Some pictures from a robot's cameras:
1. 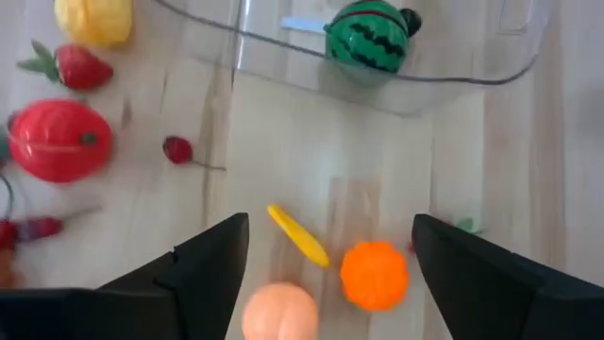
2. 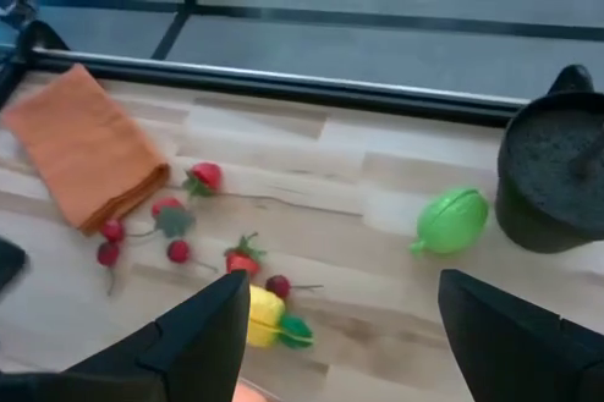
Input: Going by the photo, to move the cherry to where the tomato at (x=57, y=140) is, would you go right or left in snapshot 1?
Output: Left.
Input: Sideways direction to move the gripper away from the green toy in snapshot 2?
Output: Left.
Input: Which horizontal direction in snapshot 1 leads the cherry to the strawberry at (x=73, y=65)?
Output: Left.
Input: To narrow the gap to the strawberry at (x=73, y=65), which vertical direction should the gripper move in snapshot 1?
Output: Up.
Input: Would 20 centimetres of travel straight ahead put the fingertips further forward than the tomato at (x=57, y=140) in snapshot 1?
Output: Yes.
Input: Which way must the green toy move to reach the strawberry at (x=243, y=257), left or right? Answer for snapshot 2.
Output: Left.
